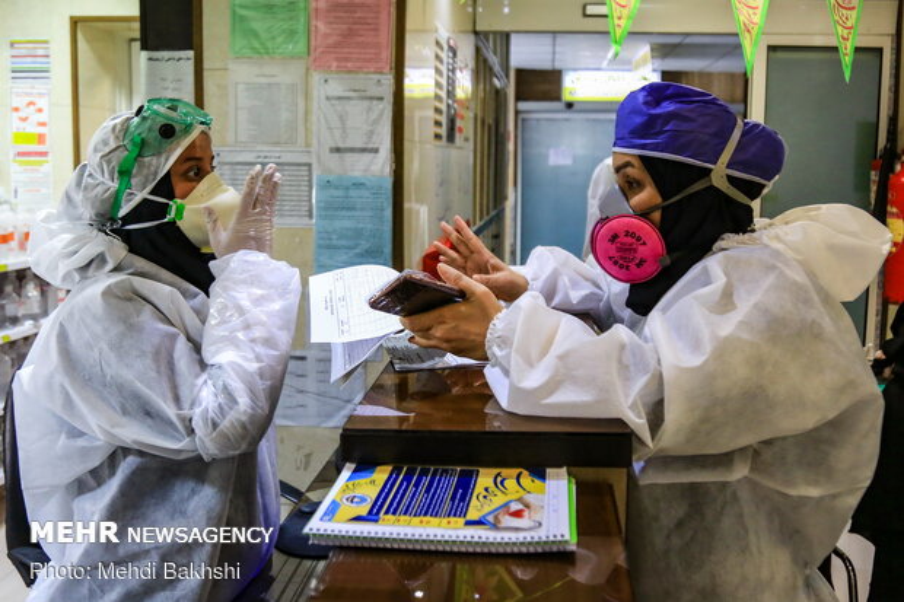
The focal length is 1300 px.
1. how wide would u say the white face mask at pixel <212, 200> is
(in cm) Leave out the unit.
10.0
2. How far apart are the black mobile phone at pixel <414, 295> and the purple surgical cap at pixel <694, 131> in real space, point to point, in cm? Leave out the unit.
42.9
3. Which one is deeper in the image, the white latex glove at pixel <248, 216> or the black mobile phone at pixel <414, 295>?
white latex glove
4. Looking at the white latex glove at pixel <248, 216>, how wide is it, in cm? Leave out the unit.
10.7
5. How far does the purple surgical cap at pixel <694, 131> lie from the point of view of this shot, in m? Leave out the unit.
1.683
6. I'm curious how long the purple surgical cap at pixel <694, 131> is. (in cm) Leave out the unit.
22.4
